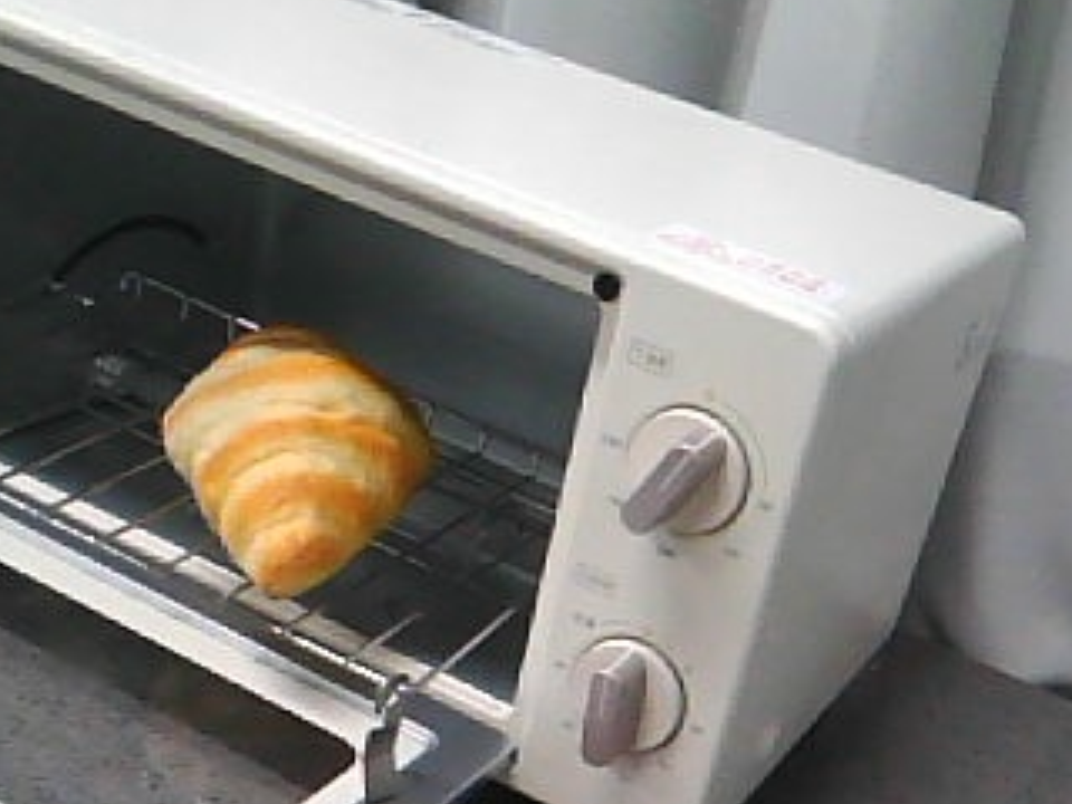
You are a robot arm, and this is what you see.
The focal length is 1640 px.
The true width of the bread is seven centimetres.
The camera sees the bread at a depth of fifty-one centimetres.
